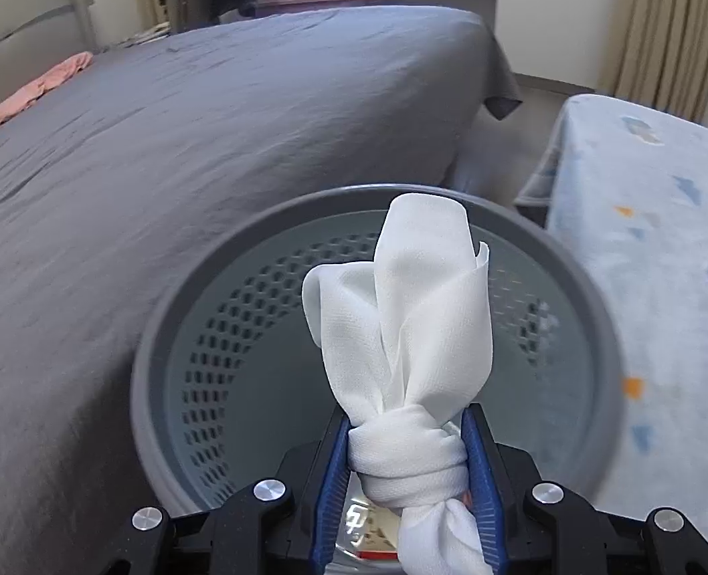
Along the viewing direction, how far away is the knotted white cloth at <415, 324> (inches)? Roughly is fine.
~5 in.

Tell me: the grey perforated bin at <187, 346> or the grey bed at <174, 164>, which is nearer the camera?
The grey perforated bin.

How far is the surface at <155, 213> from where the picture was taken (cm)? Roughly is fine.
~30 cm.

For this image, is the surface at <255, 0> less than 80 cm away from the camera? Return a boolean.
False

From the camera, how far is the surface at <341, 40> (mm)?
~645 mm.

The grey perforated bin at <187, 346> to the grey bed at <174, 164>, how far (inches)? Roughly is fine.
~8 in.

